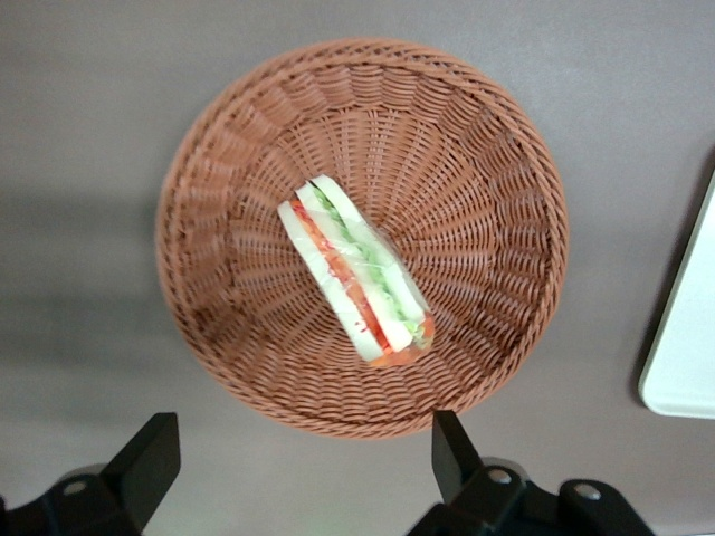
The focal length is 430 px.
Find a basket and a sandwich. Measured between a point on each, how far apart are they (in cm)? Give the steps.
Basket: pixel (225, 324), depth: about 34.3 cm
Sandwich: pixel (355, 271), depth: about 26.5 cm
Offset in the image plane: about 11.2 cm
Depth offset = 34.3 - 26.5 = 7.8 cm
Distance = sqrt(offset in the image plane^2 + depth offset^2) = sqrt(11.2^2 + 7.8^2) = 13.6 cm
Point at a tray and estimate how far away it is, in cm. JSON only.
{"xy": [684, 357], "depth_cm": 40.3}
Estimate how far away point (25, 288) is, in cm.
36.2
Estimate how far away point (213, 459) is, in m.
0.42
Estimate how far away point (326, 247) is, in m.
0.28
